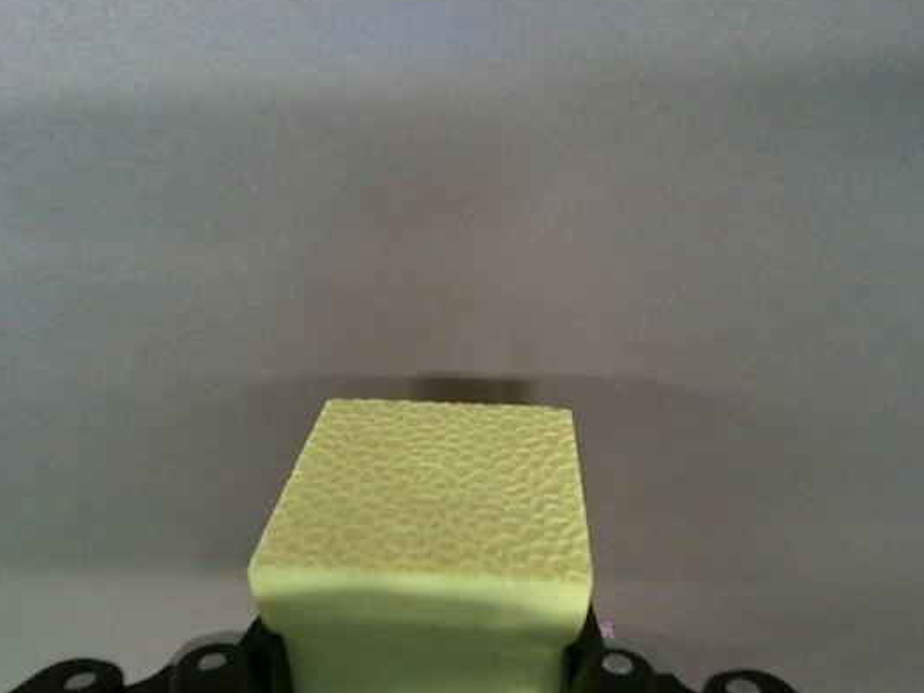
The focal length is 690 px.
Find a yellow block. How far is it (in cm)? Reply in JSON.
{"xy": [421, 568], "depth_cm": 11.5}
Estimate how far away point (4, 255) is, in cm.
17.9
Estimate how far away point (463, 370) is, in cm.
18.6
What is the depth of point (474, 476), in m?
0.14
